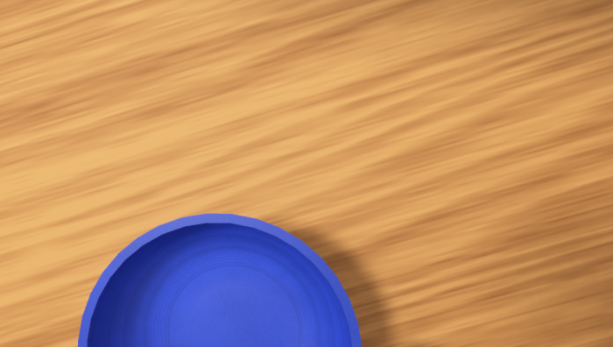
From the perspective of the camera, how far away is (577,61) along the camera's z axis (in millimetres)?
149

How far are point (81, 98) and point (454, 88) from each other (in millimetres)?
141

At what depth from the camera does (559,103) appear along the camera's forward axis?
150mm

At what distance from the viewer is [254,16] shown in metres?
0.16

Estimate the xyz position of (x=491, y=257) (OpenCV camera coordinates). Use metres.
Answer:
(0.069, 0.031, 0.151)

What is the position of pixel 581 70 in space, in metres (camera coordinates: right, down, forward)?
(0.100, -0.038, 0.149)

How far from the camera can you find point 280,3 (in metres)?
0.16

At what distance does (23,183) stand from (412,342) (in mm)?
161

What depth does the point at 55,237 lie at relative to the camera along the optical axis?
6.35 inches

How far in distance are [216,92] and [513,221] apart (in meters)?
0.12

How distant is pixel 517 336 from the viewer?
0.15m

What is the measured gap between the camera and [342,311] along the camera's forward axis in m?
0.13

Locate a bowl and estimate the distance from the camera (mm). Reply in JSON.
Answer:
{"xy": [221, 312], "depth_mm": 153}

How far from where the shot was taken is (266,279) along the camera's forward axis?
15.2 centimetres

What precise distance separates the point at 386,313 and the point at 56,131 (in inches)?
5.67
